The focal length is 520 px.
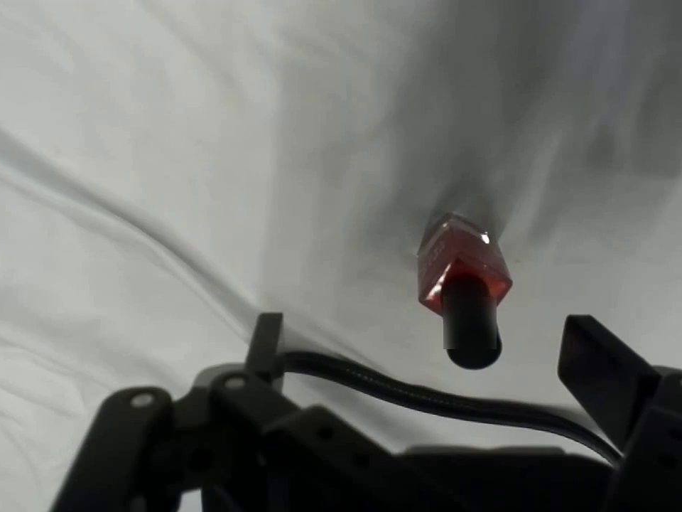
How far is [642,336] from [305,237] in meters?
0.16

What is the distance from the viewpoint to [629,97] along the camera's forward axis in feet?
0.67

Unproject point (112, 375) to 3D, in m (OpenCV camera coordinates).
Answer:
(-0.129, 0.068, 0.290)

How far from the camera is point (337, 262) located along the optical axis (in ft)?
0.82

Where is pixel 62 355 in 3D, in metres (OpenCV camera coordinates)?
(-0.157, 0.056, 0.289)

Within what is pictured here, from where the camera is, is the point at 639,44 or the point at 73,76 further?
the point at 73,76

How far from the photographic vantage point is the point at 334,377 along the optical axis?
0.886ft

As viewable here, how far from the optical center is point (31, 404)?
0.31 metres

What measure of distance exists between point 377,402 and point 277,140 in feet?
0.47

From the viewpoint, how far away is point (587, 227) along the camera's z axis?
22.7cm

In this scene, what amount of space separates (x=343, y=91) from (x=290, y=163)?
0.04 metres

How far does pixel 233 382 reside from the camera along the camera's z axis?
114mm

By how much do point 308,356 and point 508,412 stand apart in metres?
0.10

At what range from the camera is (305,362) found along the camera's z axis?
0.27 meters

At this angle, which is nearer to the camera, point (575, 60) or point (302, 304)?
point (575, 60)

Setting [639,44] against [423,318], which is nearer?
[639,44]

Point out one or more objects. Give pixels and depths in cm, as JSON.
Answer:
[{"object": "red nail polish bottle", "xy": [464, 249], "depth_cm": 20.4}]

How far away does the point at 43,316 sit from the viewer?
0.924 ft
